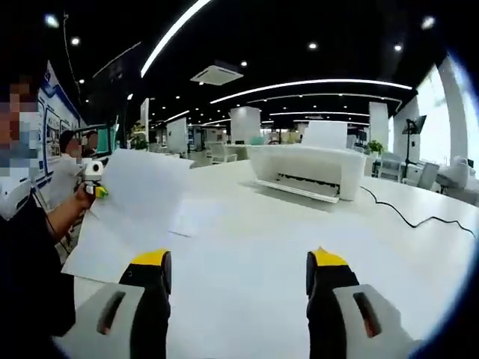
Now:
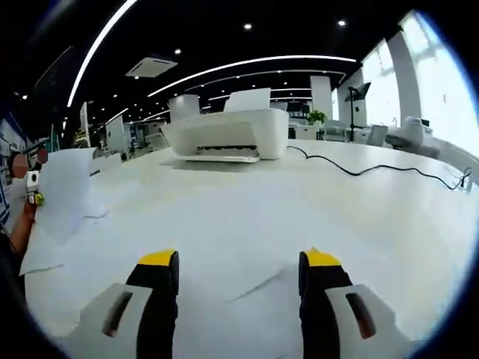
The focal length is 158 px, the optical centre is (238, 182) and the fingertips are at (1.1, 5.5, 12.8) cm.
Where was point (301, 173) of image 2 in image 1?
[376, 221]
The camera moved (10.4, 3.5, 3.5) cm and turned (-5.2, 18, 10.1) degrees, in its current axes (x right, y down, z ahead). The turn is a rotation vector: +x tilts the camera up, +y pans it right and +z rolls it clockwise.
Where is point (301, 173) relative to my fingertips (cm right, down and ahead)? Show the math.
Match in image 1: (376, 221)
Lens distortion: too large to triangulate
Depth ≈ 32.6 cm
Right of the camera ≈ 13.8 cm
Down from the camera ≈ -1.8 cm
Offset = (right, down, depth) − fingertips = (13.8, -1.8, 32.6) − (1.1, 5.5, 12.8) = (12.7, -7.3, 19.8) cm
Would the fingertips close on that exact spot? no
